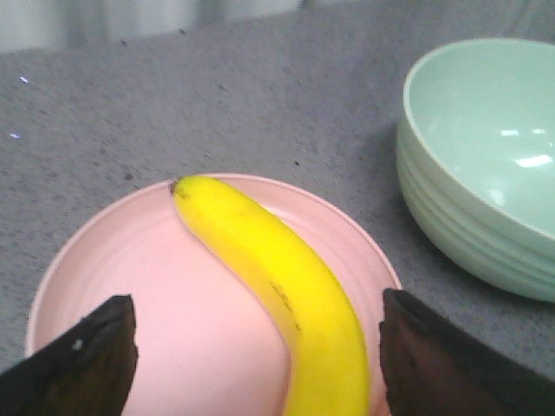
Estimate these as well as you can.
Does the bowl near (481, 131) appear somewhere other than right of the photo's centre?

no

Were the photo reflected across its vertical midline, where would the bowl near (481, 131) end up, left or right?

left

